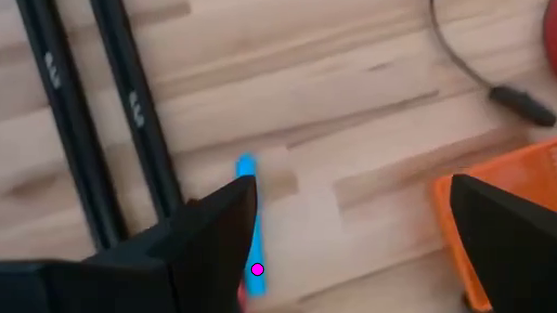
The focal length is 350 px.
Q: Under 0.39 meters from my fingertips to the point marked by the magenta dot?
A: Yes
